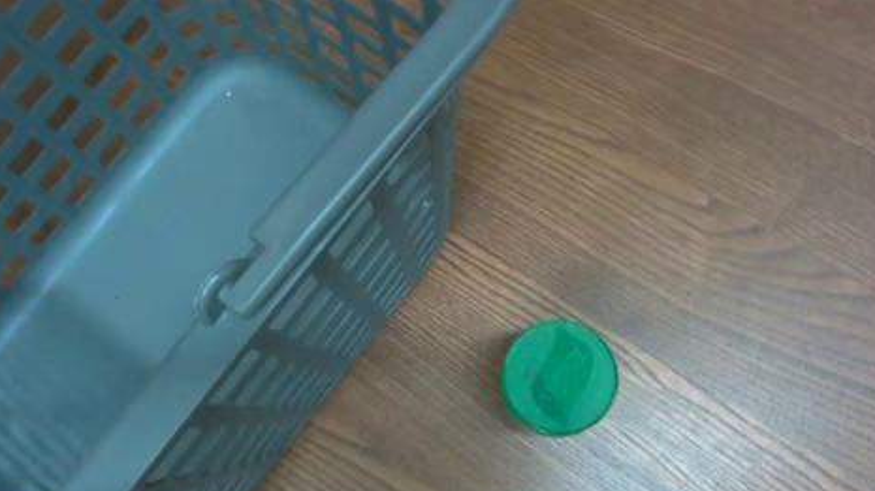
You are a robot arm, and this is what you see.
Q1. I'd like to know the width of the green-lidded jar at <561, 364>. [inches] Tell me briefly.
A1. 2.6in, roughly.

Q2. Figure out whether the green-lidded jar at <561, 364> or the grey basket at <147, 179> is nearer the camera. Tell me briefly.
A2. The green-lidded jar is closer to the camera.

